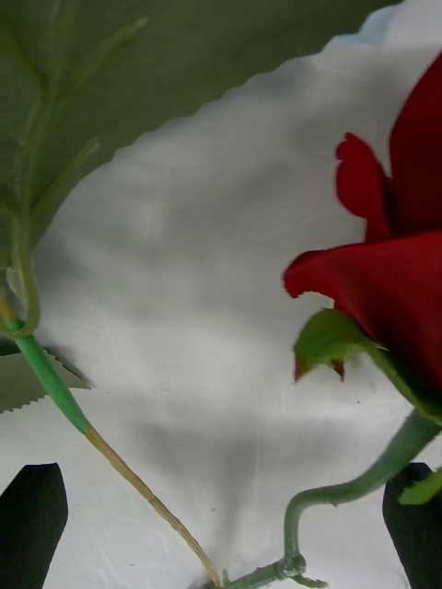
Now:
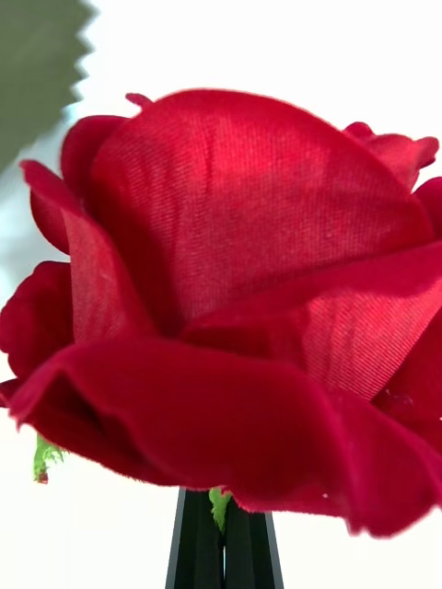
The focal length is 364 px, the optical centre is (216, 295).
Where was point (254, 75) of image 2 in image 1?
out of view
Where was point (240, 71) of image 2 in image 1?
out of view
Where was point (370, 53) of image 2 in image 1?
out of view
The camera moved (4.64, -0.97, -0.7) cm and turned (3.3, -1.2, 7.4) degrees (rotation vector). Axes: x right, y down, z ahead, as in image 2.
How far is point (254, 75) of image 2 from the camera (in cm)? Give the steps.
Match in image 1: out of view, so can't triangulate
Depth ≈ 8.0 cm
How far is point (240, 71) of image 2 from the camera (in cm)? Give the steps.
Match in image 1: out of view, so can't triangulate
Depth ≈ 8.0 cm
